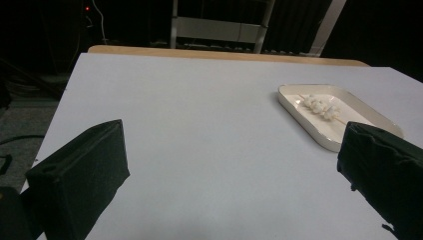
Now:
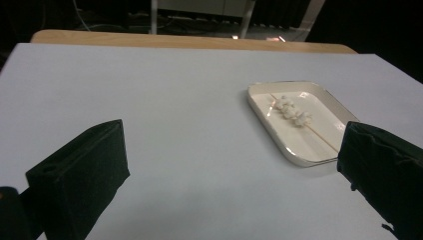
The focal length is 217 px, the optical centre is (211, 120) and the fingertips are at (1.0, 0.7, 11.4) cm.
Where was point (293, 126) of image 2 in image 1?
[322, 120]
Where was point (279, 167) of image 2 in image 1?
[314, 152]
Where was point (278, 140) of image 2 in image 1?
[312, 129]
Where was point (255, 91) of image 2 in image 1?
[285, 91]
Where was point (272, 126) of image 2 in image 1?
[305, 118]
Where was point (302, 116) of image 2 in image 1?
[331, 110]
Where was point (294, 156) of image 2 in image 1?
[330, 141]
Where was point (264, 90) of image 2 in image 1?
[292, 91]
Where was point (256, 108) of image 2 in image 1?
[288, 104]
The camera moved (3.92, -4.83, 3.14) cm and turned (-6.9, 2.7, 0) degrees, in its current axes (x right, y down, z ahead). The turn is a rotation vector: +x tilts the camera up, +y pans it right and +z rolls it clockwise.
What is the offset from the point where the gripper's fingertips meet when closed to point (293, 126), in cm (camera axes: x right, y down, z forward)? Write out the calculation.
Same point in image 1: (322, 120)
Lens distortion: small
Corrected for the turn = (322, 120) rotated by (6.9, -2.7, 0) degrees = (310, 94)
Disparity in y = 94 - 126 = -32 px
Pixels from centre = 94 - 120 = -26 px
Depth = (focal length * move down - pixels from centre * move ahead) / disparity = (217 * (-4.83) - (-26) * 3.14) / (-32) = (-1048.11 - (-81.64)) / (-32) = -966.47 / (-32) = 30.2 cm
Right of the camera = (x - centre x) * depth / focal length = (293 - 211) * 30.2 / 217 = 11.4 cm
Down from the camera = (y - centre y) * depth / focal length = (126 - 120) * 30.2 / 217 = 0.8 cm
From the fingertips = (right, down, depth) - fingertips = (11.4, 0.8, 30.2) - (1.0, 0.7, 11.4) = (10.4, 0.1, 18.8) cm
If I closed now, would that point be between the fingertips? no
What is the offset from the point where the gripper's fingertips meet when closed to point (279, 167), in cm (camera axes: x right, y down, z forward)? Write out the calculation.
Same point in image 1: (314, 152)
Lens distortion: small
Corrected for the turn = (314, 152) rotated by (6.9, -2.7, 0) degrees = (301, 125)
Disparity in y = 125 - 167 = -42 px
Pixels from centre = 125 - 120 = 5 px
Depth = (focal length * move down - pixels from centre * move ahead) / disparity = (217 * (-4.83) - 5 * 3.14) / (-42) = (-1048.11 - 15.7) / (-42) = -1063.81 / (-42) = 25.3 cm
Right of the camera = (x - centre x) * depth / focal length = (279 - 211) * 25.3 / 217 = 7.9 cm
Down from the camera = (y - centre y) * depth / focal length = (167 - 120) * 25.3 / 217 = 5.5 cm
From the fingertips = (right, down, depth) - fingertips = (7.9, 5.5, 25.3) - (1.0, 0.7, 11.4) = (6.9, 4.8, 13.9) cm
If I closed now, would that point be between the fingertips? no
